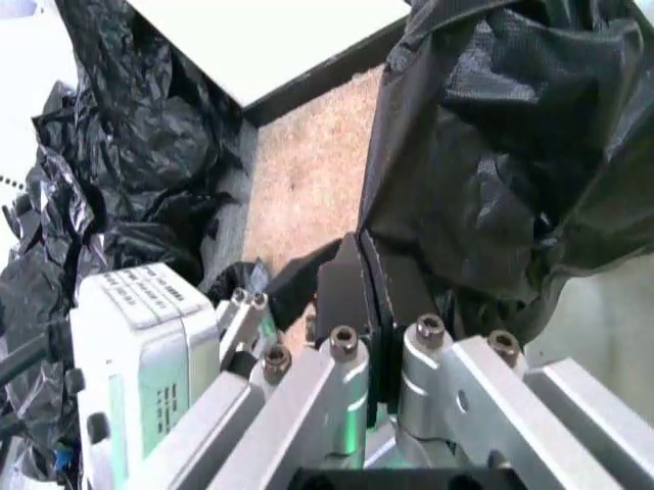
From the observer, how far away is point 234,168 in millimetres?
772

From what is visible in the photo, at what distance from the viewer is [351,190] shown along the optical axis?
0.578 metres

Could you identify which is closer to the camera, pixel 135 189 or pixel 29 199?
pixel 135 189

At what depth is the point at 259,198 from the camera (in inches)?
28.66

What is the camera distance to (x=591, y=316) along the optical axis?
0.339 metres

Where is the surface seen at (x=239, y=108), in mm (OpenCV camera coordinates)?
(-192, -234, 754)

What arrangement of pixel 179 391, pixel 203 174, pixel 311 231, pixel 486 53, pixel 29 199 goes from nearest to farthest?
pixel 179 391 → pixel 486 53 → pixel 311 231 → pixel 203 174 → pixel 29 199

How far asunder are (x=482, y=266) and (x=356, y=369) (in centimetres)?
8.6

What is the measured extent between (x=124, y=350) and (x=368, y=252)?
0.081m

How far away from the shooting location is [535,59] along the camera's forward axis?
121mm

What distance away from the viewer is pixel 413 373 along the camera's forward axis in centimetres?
8.5

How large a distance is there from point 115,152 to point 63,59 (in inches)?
22.61

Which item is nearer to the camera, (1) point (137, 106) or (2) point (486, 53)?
(2) point (486, 53)

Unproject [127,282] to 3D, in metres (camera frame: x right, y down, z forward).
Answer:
(-0.061, 0.008, 0.102)

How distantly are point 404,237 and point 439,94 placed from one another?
4.3 cm

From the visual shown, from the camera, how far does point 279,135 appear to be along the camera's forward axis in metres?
0.732

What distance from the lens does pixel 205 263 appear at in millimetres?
789

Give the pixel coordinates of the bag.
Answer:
(501, 153)
